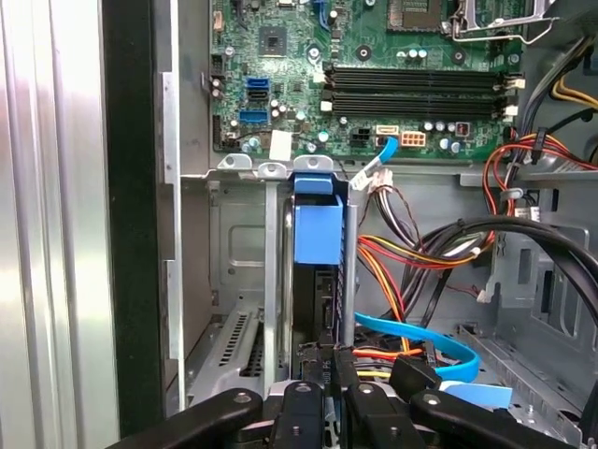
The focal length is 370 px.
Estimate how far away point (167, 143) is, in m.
0.150
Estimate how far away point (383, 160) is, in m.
0.255
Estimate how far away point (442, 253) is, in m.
0.270
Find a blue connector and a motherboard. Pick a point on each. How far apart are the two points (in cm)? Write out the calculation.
Blue connector: pixel (249, 116), depth ≈ 29.2 cm
Motherboard: pixel (346, 75), depth ≈ 28.5 cm
Offset in the image plane ≈ 8.1 cm
Depth offset = 29.2 - 28.5 = 0.7 cm
Distance = √(offset in the image plane² + depth offset²) = √(8.1² + 0.7²) = 8.1 cm
